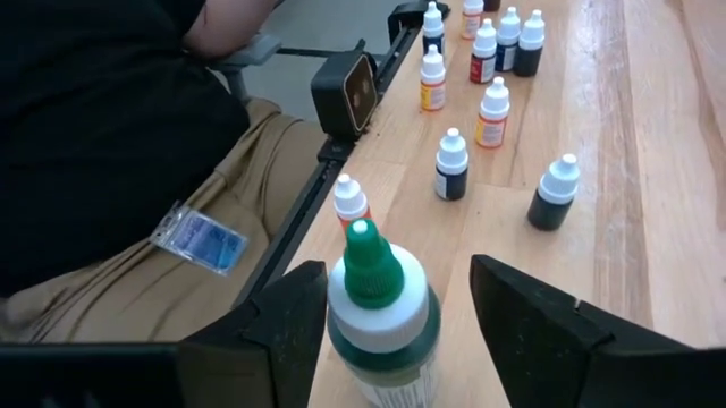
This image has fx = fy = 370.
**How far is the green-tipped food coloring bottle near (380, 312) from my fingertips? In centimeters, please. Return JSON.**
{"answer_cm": 2.0}

